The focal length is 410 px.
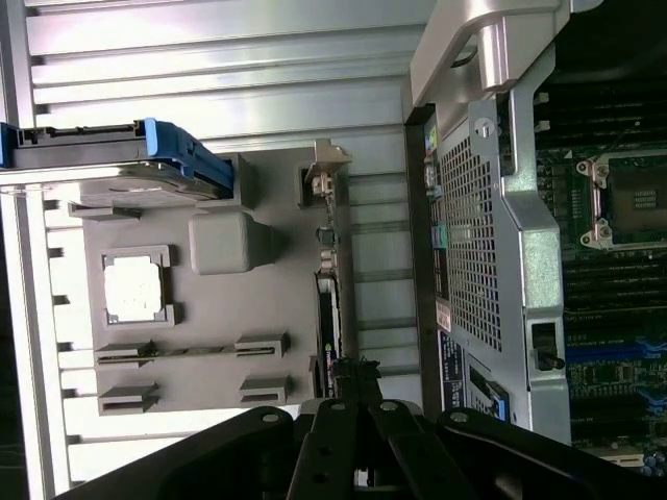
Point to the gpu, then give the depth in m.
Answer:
(328, 302), 0.256 m

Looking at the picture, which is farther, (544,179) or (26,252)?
(26,252)

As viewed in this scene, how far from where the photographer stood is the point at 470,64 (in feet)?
0.870

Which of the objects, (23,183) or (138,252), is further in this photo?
(138,252)

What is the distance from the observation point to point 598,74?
301 mm

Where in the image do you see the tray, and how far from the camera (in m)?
(210, 314), 0.331 m

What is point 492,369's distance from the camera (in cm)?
20.7

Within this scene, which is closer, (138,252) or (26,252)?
(138,252)

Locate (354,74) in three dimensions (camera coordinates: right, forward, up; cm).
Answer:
(1.8, 32.9, 14.6)

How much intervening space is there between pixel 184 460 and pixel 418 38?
0.340m

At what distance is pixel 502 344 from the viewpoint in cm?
19.2

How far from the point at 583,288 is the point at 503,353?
0.165m

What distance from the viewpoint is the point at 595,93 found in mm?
308

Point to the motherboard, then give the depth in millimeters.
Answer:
[615,261], 311 millimeters

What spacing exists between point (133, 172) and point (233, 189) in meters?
0.104

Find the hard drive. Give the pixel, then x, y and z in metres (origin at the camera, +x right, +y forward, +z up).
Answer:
(168, 156), at (-0.072, 0.178, 0.043)

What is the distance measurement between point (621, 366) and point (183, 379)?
1.136ft

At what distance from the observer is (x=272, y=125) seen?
0.333m

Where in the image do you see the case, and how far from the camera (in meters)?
[469,240], 0.230 meters

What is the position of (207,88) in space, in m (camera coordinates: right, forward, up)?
(-0.102, 0.334, 0.137)

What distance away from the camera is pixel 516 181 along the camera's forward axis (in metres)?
0.180

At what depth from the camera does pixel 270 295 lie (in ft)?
1.081
